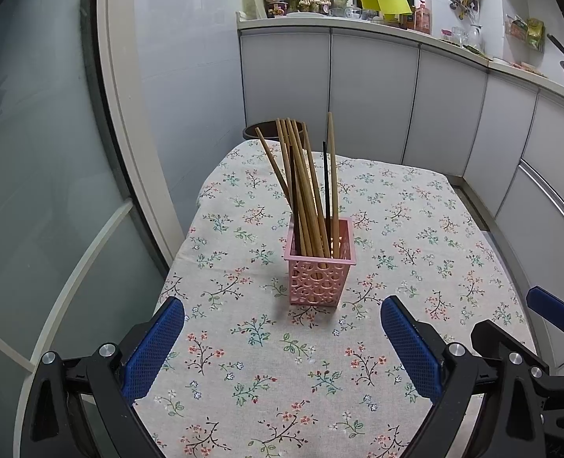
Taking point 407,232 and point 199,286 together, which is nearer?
point 199,286

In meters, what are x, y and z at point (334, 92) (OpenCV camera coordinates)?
(0.230, -0.611, 0.946)

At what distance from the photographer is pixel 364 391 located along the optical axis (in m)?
0.22

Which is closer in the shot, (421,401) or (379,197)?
(421,401)

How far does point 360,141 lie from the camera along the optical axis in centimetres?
108.4

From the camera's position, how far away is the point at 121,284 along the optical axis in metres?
0.30

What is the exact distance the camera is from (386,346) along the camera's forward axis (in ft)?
0.87

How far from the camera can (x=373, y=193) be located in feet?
1.68

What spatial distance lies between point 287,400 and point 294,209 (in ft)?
0.72

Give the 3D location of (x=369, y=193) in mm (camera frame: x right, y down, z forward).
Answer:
(195, -80, 515)

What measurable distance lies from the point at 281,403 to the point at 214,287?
19.1 cm

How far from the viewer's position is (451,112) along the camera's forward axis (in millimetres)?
865

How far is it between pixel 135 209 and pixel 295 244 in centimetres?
23.2

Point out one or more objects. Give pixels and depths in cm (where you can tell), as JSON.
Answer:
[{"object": "pink basket", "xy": [319, 278], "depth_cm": 28.1}, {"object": "dark bin", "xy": [262, 128]}, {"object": "table", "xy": [422, 227], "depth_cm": 43.1}]

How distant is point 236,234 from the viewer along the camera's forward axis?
423 mm

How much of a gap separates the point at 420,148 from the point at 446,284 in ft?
3.16

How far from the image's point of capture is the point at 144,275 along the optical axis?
0.35m

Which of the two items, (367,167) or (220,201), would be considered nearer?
(220,201)
